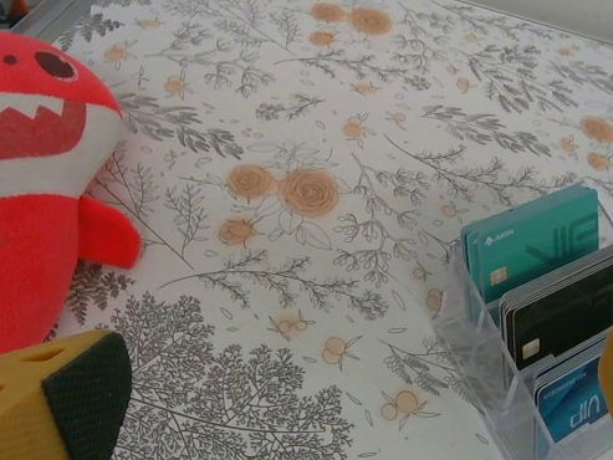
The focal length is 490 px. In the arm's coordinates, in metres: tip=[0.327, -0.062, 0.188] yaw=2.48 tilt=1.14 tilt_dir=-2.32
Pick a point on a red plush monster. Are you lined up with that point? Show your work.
Red plush monster: at (23, 197)
Where the gripper would land if lowered vertically: below the picture
Offset right in the picture ≈ -0.141 m
Offset up in the picture ≈ 0.103 m
Picture right, in the arm's axes = (cos(yaw), sin(yaw)) = (cos(2.48), sin(2.48)) = (-0.789, 0.614)
Picture up, in the arm's axes = (-sin(yaw), cos(yaw)) = (-0.614, -0.789)
Move = offset right * picture right + offset up * picture up = -0.141 * (-0.789, 0.614) + 0.103 * (-0.614, -0.789) = (0.048, -0.168) m
Target = tip + move = (0.327, -0.062) + (0.048, -0.168) = (0.375, -0.230) m
Distance to move = sqrt(0.048^2 + (-0.168)^2) = 0.175 m
Lined up (within 0.02 m)? 0.175 >= 0.02, so no
